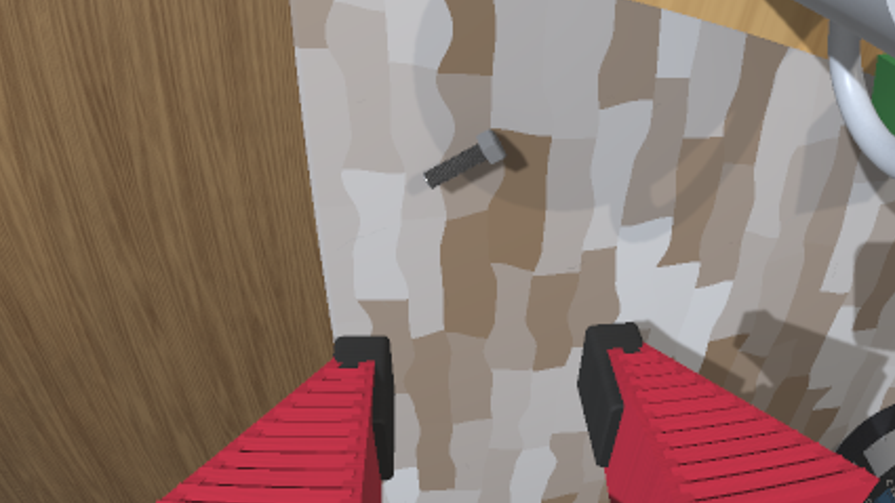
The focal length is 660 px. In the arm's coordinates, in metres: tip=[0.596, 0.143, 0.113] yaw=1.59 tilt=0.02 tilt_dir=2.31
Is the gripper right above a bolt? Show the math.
Bolt: pixel (466, 158)
Spot straight below the gripper: (457, 160)
Error right in the image ≈ 0.002 m
Error up in the image ≈ 0.001 m
Image right, in the arm's axes = (cos(yaw), sin(yaw)) = (cos(1.59), sin(1.59)) = (-0.019, 1.000)
Image up, in the arm's axes = (-sin(yaw), cos(yaw)) = (-1.000, -0.019)
Move = error right × image right + error up × image up = 0.002 × (-0.019, 1.000) + 0.001 × (-1.000, -0.019) = (-0.001, 0.002) m
New position = tip + move = (0.596, 0.143) + (-0.001, 0.002) = (0.595, 0.145) m
Length of the move = √((-0.001)² + 0.002²) = 0.002 m
Lined up (within 0.02 m)? 0.002 < 0.02, so yes
